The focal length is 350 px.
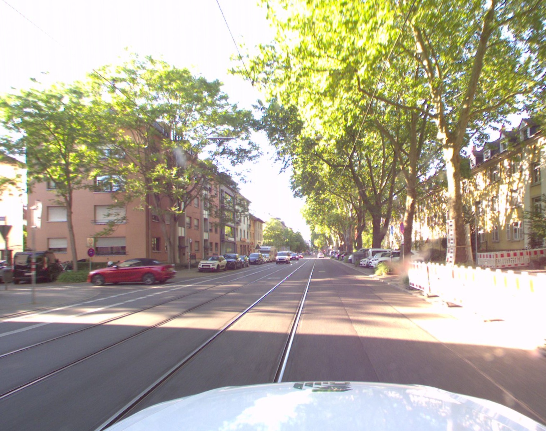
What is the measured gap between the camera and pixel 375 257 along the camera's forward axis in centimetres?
2627

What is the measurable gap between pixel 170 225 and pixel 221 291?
2575cm

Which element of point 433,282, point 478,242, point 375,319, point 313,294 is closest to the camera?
point 375,319

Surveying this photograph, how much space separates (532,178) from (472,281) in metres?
25.3

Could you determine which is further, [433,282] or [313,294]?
[313,294]

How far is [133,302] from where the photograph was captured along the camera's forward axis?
11957 mm

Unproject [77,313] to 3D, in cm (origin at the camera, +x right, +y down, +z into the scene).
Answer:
(-523, 268, 1003)

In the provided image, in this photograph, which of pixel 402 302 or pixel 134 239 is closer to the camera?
pixel 402 302

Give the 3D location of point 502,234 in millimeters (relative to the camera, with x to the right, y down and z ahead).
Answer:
(21924, 1691, 30745)

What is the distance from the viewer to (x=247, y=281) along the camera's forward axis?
19.3m

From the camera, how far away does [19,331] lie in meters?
7.94

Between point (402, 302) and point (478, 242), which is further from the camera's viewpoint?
point (478, 242)

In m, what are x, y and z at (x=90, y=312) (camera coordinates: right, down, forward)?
(-4.88, 2.65, 9.99)

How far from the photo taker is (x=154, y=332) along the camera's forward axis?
7131 mm

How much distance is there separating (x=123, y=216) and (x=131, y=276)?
16169 millimetres

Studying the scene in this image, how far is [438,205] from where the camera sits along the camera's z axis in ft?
158

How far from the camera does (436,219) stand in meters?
49.6

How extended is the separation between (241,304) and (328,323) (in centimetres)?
393

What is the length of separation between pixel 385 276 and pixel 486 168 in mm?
22398

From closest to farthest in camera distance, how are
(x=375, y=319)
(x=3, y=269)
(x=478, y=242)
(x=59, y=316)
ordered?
(x=375, y=319), (x=59, y=316), (x=3, y=269), (x=478, y=242)

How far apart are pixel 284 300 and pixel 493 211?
102 feet

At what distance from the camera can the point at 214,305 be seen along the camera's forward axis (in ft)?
34.2

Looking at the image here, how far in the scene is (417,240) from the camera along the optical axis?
5884 cm
